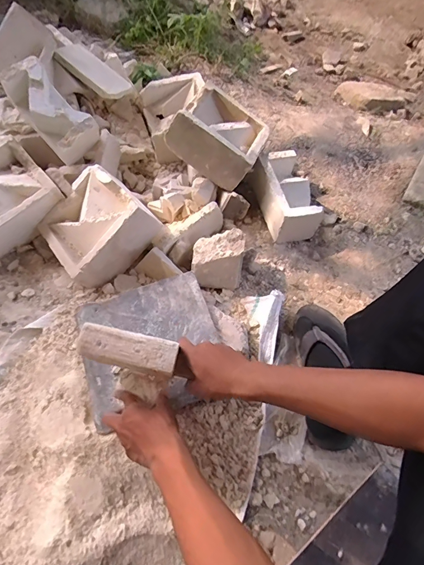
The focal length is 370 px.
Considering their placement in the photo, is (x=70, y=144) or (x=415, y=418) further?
(x=70, y=144)

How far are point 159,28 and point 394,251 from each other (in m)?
1.084

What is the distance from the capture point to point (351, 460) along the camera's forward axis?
25.70 inches

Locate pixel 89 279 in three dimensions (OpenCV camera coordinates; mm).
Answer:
(-252, -6, 755)

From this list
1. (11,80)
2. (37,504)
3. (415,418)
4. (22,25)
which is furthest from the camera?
(22,25)

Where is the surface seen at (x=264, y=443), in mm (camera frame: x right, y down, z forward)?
(93, 284, 647)

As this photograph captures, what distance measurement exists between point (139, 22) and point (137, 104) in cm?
38.4

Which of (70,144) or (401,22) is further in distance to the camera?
(401,22)

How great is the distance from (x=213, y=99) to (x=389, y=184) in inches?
19.93

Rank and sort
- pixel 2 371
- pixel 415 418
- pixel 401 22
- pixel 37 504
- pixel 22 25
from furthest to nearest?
pixel 401 22, pixel 22 25, pixel 2 371, pixel 37 504, pixel 415 418

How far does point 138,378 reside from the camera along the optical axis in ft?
2.037

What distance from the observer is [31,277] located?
81.5cm

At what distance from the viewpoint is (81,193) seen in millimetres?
827

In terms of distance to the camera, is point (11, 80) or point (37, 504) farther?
point (11, 80)

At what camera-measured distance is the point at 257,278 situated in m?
0.835

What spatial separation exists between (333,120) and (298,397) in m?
0.961

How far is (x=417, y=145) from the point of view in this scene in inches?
42.44

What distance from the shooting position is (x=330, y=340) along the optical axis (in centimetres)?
69.9

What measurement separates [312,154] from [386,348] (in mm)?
652

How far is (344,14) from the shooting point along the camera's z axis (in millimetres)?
1888

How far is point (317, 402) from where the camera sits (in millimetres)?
421

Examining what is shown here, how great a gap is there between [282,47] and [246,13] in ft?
0.836

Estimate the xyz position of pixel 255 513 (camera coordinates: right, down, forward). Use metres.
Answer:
(0.071, 0.380, 0.604)
